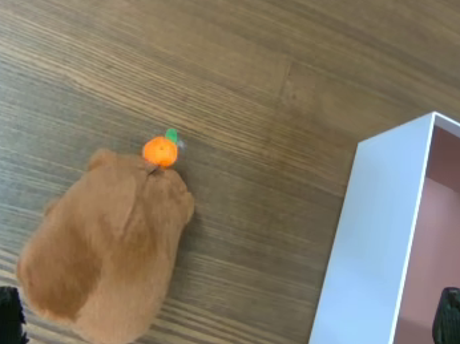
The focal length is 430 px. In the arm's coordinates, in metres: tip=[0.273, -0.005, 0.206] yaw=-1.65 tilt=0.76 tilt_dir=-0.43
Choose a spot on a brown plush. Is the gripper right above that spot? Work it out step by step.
Brown plush: pixel (95, 263)
Spot straight below the gripper: (144, 283)
Offset right in the picture: about -0.027 m
Offset up in the picture: about 0.010 m
Picture right, in the arm's axes = (cos(yaw), sin(yaw)) = (cos(-1.65), sin(-1.65)) = (-0.079, -0.997)
Picture up, in the arm's axes = (-sin(yaw), cos(yaw)) = (0.997, -0.079)
Move = offset right * picture right + offset up * picture up = -0.027 * (-0.079, -0.997) + 0.010 * (0.997, -0.079) = (0.012, 0.026) m
Goal = tip + move = (0.273, -0.005) + (0.012, 0.026) = (0.285, 0.021) m
Distance to move = sqrt(0.012^2 + 0.026^2) = 0.029 m
Lined up (within 0.02 m)? 0.029 >= 0.02, so no
